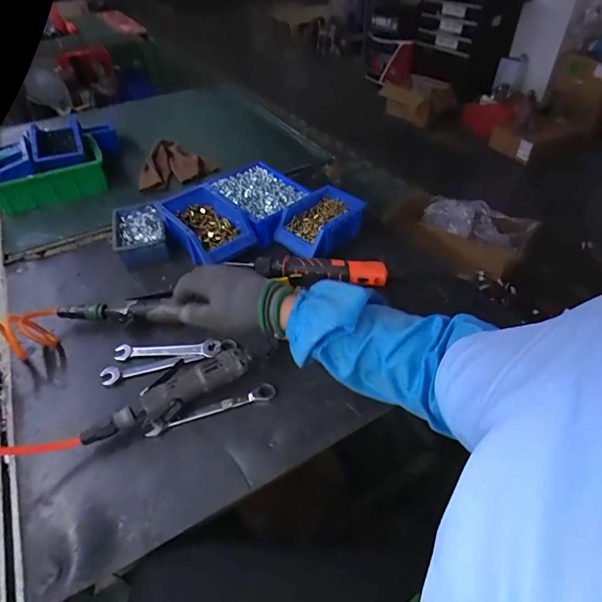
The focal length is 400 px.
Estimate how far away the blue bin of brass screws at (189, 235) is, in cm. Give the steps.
Edge pixels: (187, 189), (228, 260)
True span across the view: about 15.5 cm
Span in pixels = sqrt((228 - 187)^2 + (260 - 189)^2) = 82 px
Distance = focal length * true span / span in pixels = 400 * 15.5 / 82 = 75.6 cm
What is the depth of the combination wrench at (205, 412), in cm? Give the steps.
Edge pixels: (144, 436), (276, 388)
True span across the view: about 18.6 cm
Span in pixels = sqrt((276 - 144)^2 + (436 - 388)^2) = 140 px
Distance = focal length * true span / span in pixels = 400 * 18.6 / 140 = 53.1 cm
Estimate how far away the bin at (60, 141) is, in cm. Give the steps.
Edge pixels: (30, 149), (83, 139)
True span across the view: about 12.4 cm
Span in pixels = sqrt((83 - 30)^2 + (149 - 139)^2) = 54 px
Distance = focal length * true span / span in pixels = 400 * 12.4 / 54 = 91.9 cm
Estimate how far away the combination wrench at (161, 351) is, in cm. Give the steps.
Edge pixels: (113, 354), (220, 347)
True span across the view: about 16.1 cm
Span in pixels = sqrt((220 - 113)^2 + (354 - 347)^2) = 107 px
Distance = focal length * true span / span in pixels = 400 * 16.1 / 107 = 60.2 cm
